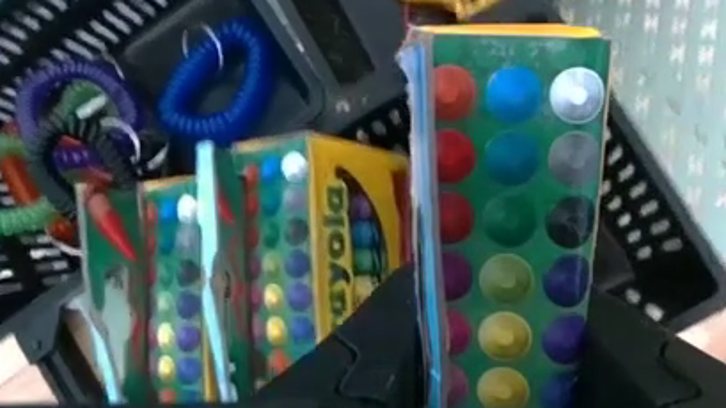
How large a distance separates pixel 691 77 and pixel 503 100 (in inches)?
7.54

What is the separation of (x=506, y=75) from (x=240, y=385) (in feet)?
0.367

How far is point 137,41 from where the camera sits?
27.3 cm

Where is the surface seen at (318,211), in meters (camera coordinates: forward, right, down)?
(0.151, -0.011, 0.002)

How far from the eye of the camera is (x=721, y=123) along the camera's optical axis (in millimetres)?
211

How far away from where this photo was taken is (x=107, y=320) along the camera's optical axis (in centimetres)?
17.0

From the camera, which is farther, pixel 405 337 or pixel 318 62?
pixel 318 62

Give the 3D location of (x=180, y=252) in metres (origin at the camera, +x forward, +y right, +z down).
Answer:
(0.162, -0.049, 0.013)

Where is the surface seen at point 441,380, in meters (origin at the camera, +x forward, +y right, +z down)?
(0.076, 0.010, 0.023)

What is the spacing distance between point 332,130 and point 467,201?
0.128 m

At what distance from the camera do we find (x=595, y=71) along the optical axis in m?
0.065

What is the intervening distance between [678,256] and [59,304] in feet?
0.707

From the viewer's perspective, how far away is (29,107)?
260 mm

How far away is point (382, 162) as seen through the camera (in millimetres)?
179

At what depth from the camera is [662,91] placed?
21.8 centimetres

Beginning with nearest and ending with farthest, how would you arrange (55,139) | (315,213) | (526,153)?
(526,153) < (315,213) < (55,139)

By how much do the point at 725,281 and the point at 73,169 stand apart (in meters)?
0.243

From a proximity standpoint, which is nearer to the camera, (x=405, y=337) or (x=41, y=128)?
(x=405, y=337)

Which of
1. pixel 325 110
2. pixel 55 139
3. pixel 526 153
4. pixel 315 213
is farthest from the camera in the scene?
pixel 55 139

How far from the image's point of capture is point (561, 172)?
68 millimetres

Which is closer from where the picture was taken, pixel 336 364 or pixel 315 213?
pixel 336 364

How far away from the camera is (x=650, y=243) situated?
0.180 m
